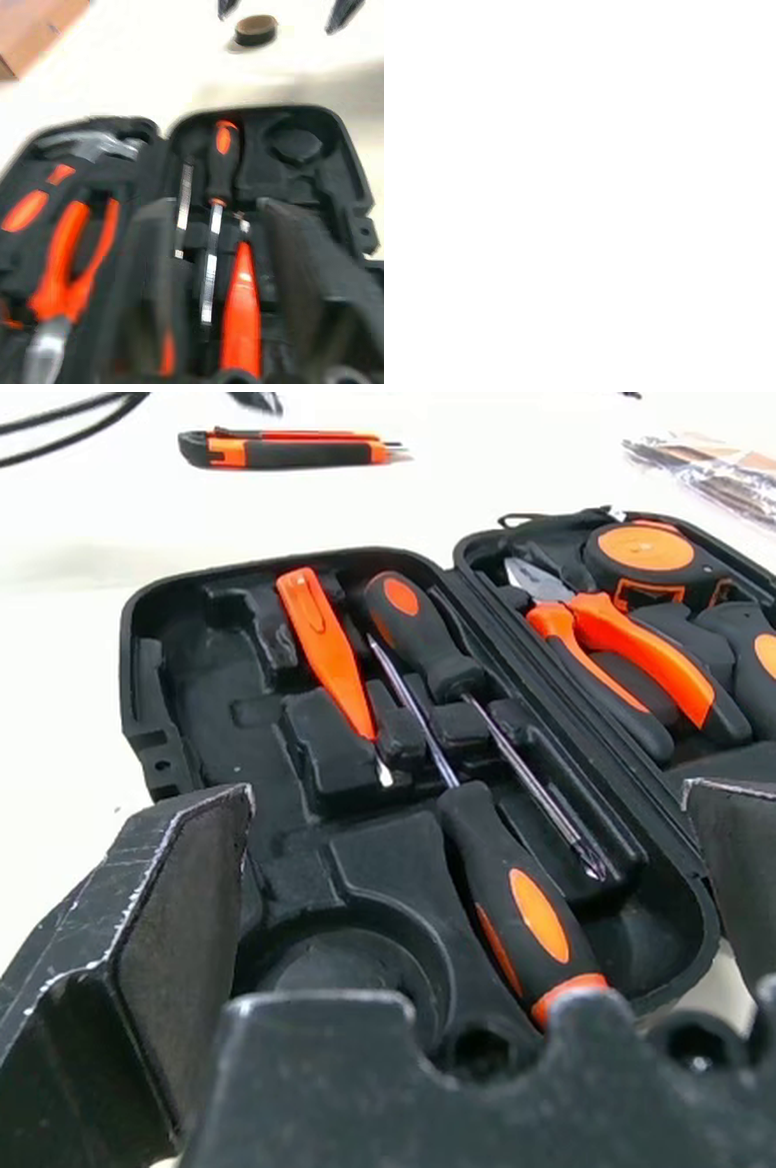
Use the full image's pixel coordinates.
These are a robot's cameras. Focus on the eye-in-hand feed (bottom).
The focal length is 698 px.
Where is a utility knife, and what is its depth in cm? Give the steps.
Location: (288, 447)
Endpoints: (180, 449), (402, 449)
Size in the image = 402 − 180 = 222 px
Real size ≈ 15.2 cm
Distance from the camera = focal length × real size / size in the image = 698 × 15.2 / 222 = 47.8 cm
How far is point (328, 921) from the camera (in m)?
0.190
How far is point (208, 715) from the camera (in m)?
0.266
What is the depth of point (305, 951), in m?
0.184
